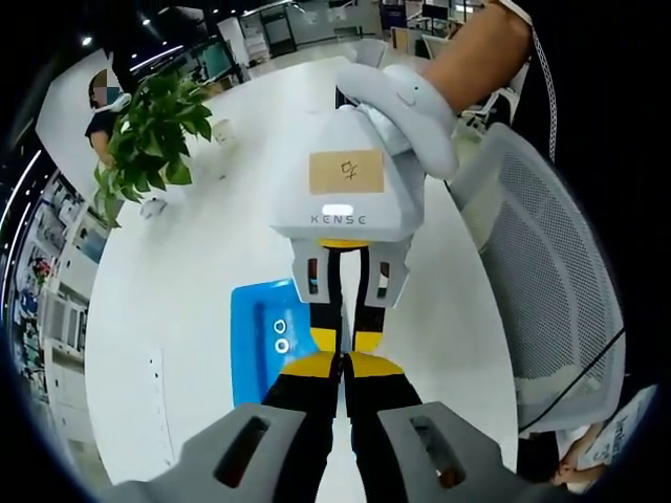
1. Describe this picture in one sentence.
A grey and white gripper device with black and yellow fingers is held over a white table that has a blue tray and a leafy plant on it, in an office-like room.
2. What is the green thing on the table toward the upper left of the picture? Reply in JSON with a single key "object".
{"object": "leafy plant"}
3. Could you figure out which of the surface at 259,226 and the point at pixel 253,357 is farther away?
surface at 259,226
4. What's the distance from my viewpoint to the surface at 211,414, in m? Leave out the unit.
0.227
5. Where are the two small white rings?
In the blue tray
